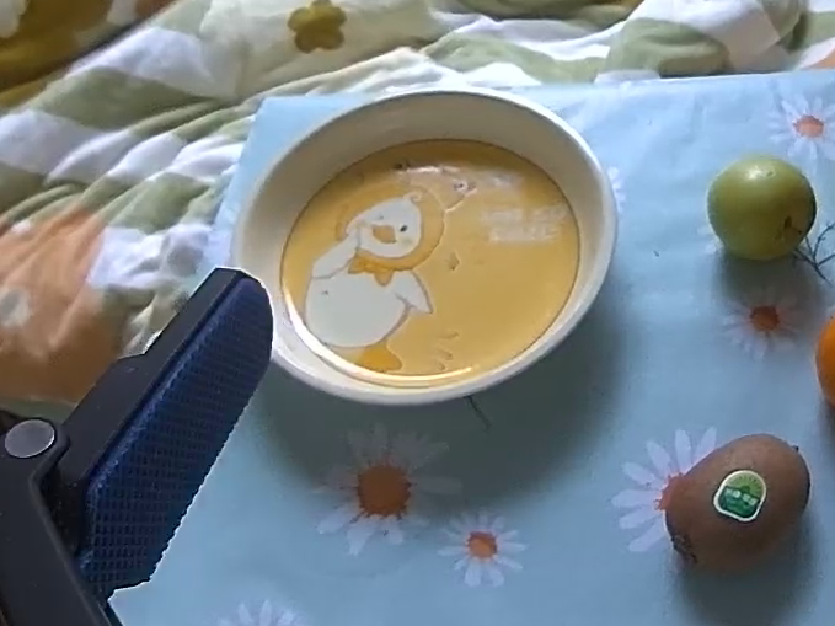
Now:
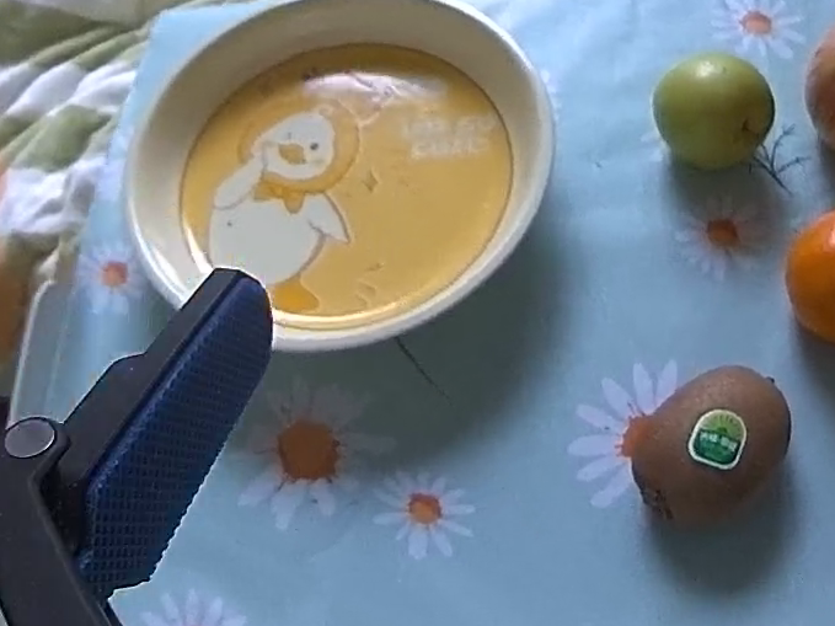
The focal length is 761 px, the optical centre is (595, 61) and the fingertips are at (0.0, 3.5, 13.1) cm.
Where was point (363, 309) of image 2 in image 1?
[440, 371]
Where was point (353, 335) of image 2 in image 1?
[430, 392]
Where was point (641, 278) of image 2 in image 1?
[688, 355]
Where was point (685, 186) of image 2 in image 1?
[734, 276]
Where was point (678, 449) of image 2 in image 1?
[705, 503]
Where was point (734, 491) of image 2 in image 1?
[753, 542]
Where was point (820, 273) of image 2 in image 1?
out of view
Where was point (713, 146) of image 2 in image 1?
[758, 242]
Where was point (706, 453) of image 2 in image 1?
[729, 507]
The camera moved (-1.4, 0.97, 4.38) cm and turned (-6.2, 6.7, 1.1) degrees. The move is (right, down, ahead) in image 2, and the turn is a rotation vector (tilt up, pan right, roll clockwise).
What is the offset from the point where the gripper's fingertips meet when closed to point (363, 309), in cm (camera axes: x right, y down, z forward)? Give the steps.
Same point in image 1: (440, 371)
Lens distortion: too large to triangulate
Estimated depth ≈ 29.0 cm
Right of the camera ≈ -9.5 cm
Down from the camera ≈ 10.2 cm
From the fingertips = (right, down, depth) − fingertips = (-9.5, 10.2, 29.0) − (0.0, 3.5, 13.1) = (-9.5, 6.7, 15.9) cm
Between the fingers? no
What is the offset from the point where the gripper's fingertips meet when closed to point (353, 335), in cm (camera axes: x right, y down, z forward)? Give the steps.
Same point in image 1: (430, 392)
Lens distortion: too large to triangulate
Estimated depth ≈ 25.3 cm
Right of the camera ≈ -8.8 cm
Down from the camera ≈ 9.9 cm
From the fingertips = (right, down, depth) − fingertips = (-8.8, 9.9, 25.3) − (0.0, 3.5, 13.1) = (-8.8, 6.4, 12.2) cm
Between the fingers? no
